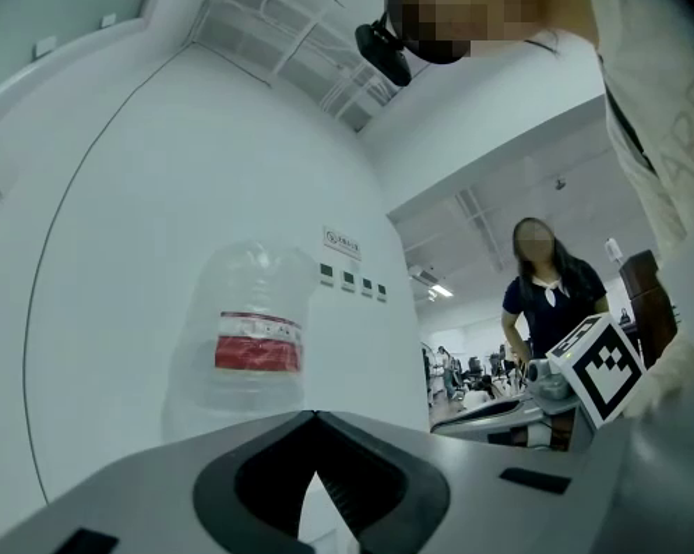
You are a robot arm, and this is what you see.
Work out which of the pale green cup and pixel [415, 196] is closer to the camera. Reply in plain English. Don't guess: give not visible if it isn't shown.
not visible
I'm checking: the bottle further than 2.5 ft from the camera? Yes or no? Don't guess: give not visible if it isn't shown.
no
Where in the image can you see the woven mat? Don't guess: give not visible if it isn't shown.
not visible
Compared with pixel [299, 219], is pixel [310, 320] farther from the camera? Yes or no?
no
